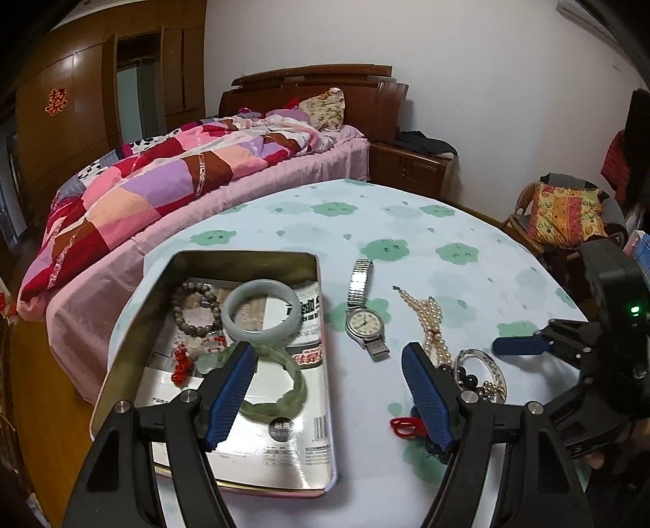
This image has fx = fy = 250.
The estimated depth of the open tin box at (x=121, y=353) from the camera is 127 millimeters.
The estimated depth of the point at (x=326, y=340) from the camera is 216 millimeters.
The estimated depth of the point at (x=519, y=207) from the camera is 952 millimeters.
